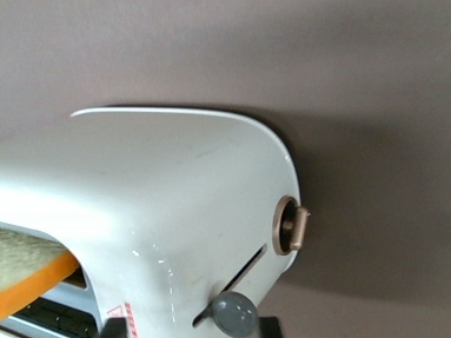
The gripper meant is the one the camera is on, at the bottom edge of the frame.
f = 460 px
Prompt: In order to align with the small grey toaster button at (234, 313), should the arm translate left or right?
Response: Right, I think.

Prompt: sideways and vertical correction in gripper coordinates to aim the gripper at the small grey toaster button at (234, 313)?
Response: Go 14 millimetres to the right and 21 millimetres down.

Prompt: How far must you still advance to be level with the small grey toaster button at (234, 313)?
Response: 58 millimetres along the approach axis.

